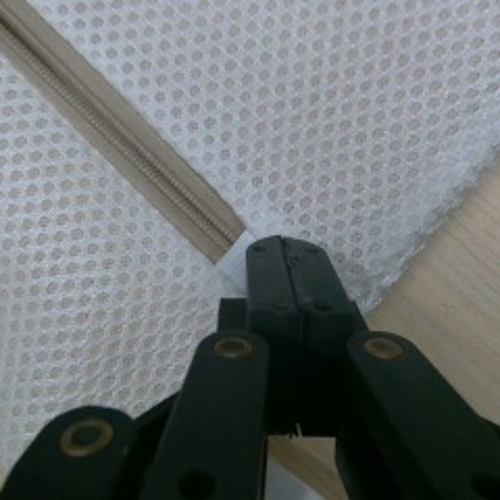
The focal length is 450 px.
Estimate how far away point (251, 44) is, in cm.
11.5
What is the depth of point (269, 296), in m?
0.076
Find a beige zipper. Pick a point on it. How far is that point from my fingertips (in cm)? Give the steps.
Where the fingertips would meet: at (278, 276), depth ≈ 11.2 cm
Beige zipper: at (88, 101), depth ≈ 12.0 cm
Ahead = object depth - fingertip depth = 12.0 - 11.2 = 0.8 cm
Right of the fingertips ≈ -5.0 cm
Down from the fingertips ≈ -4.6 cm
Distance = sqrt(ahead^2 + right^2 + down^2) = sqrt(0.8^2 + (-5.0)^2 + (-4.6)^2) = 6.8 cm
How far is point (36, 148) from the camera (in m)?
0.121
